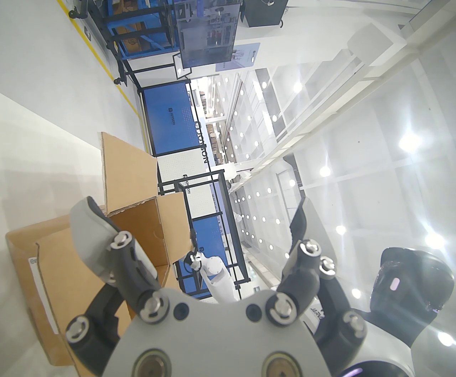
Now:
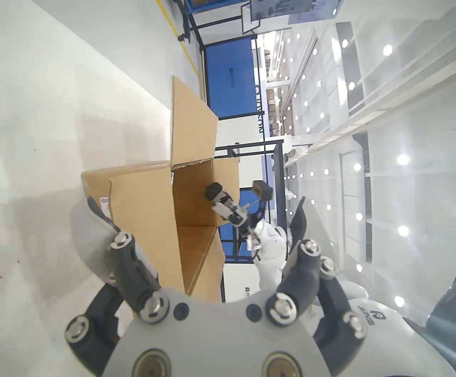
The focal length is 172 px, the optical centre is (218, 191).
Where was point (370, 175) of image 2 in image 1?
[303, 188]
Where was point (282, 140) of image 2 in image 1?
[223, 170]
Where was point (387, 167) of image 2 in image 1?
[314, 179]
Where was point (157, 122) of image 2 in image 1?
[93, 168]
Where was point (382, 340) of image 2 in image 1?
hidden
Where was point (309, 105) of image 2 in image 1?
[244, 136]
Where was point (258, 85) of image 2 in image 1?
[197, 122]
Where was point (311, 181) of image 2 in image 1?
[258, 201]
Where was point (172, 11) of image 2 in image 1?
[106, 57]
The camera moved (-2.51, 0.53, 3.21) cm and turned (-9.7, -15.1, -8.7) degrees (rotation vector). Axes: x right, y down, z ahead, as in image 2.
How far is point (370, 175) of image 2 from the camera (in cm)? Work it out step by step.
Match in image 1: (303, 188)
Lens distortion: too large to triangulate
Depth: about 423.1 cm
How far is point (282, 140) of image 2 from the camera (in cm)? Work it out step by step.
Match in image 1: (223, 170)
Lens distortion: small
Without the rotation = (223, 170) rotated by (9.7, 15.1, 8.7) degrees = (277, 142)
Shift in x = 277 - 282 = -5 px, too small to triangulate
Depth: about 109.0 cm
